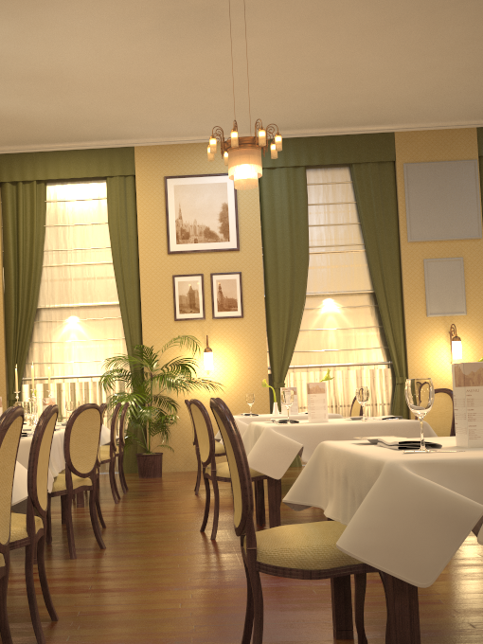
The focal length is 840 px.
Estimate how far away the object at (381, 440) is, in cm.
311.6
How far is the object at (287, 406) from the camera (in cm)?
568.2
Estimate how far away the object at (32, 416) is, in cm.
617.6
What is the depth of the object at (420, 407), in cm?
264.6
